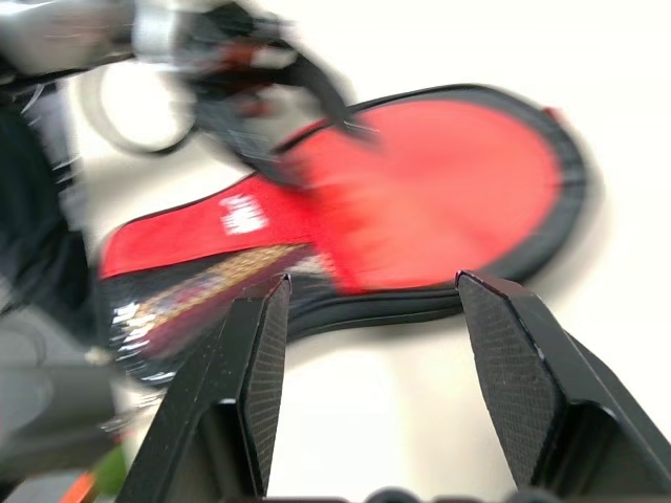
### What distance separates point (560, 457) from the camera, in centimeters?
~6.3 centimeters

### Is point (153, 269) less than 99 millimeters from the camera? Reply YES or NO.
NO

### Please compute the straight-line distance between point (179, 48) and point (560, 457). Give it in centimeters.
~24.6 centimeters

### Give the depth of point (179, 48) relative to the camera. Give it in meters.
~0.224 meters

